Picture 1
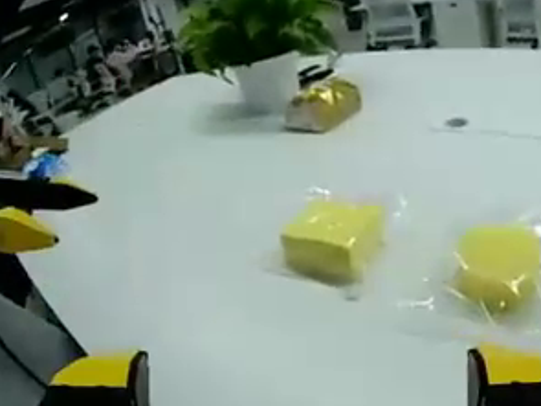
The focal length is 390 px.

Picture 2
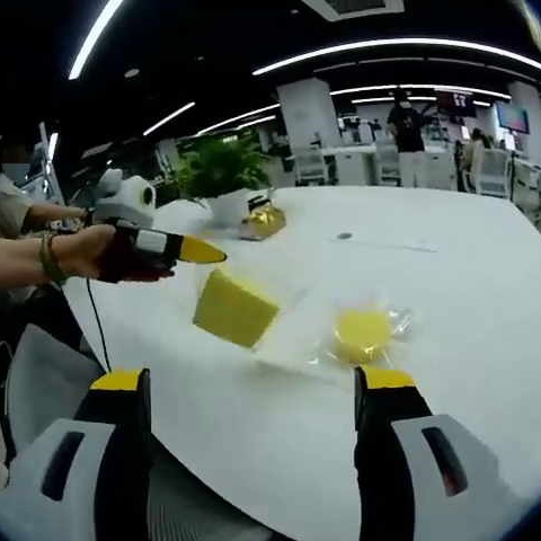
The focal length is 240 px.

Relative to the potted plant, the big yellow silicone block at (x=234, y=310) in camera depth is closer.
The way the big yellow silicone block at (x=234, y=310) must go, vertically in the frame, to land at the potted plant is up.
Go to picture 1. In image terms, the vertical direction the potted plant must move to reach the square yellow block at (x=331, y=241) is down.
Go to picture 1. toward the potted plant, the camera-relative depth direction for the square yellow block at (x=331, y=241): farther
